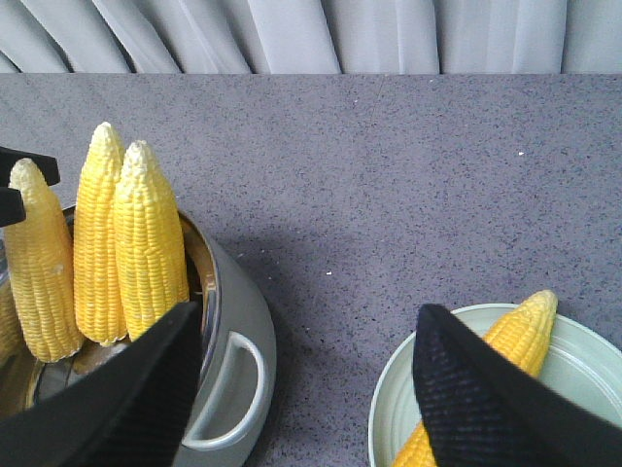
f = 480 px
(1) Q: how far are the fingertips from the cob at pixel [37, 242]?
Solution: about 31.3 cm
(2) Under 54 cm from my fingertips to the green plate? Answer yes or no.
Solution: yes
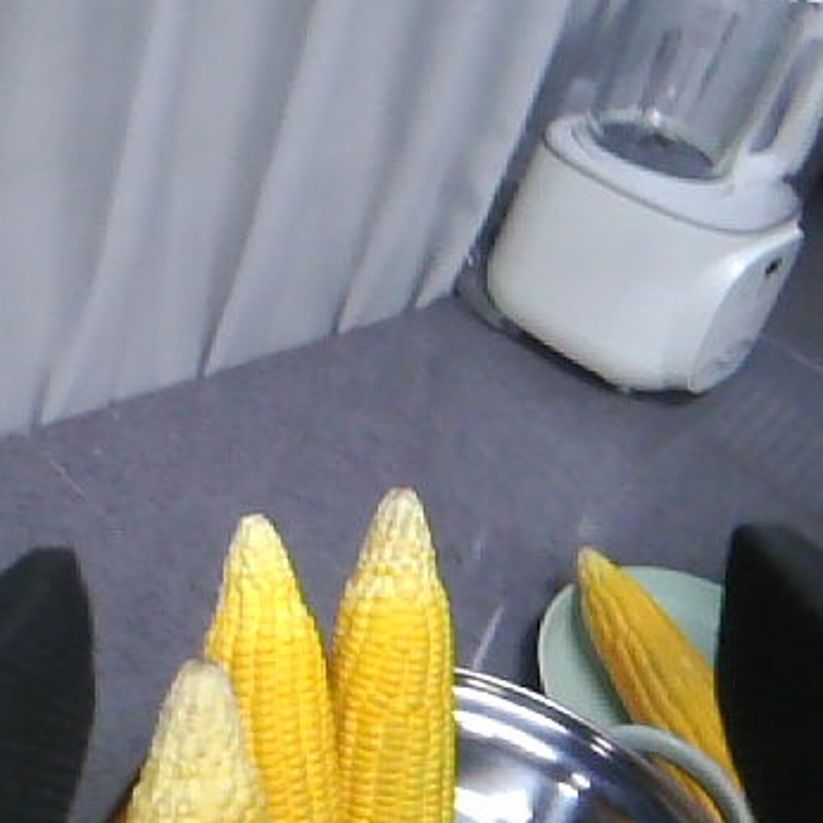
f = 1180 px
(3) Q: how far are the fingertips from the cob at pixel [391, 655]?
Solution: about 29.5 cm
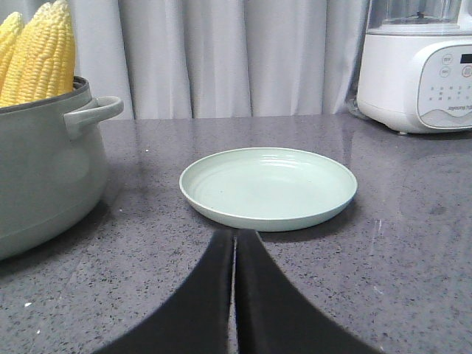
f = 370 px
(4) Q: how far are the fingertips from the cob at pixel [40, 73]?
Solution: about 32.9 cm
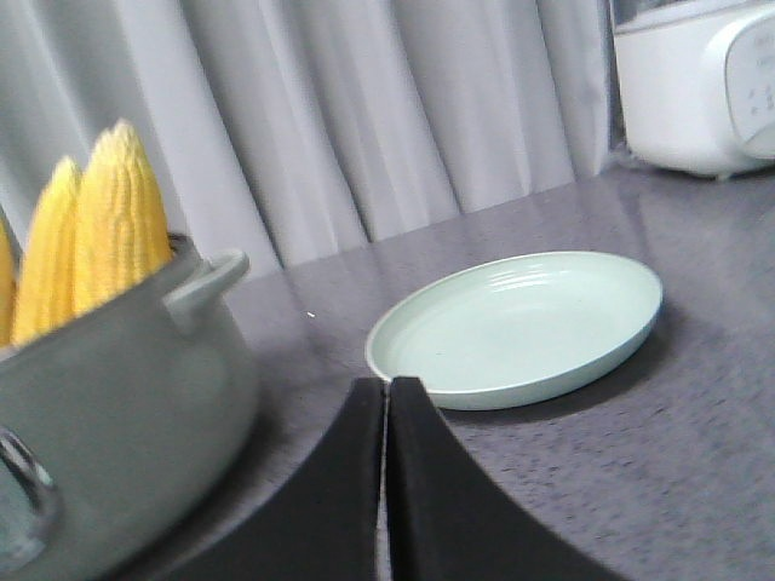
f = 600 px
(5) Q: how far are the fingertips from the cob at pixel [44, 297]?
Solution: about 39.1 cm
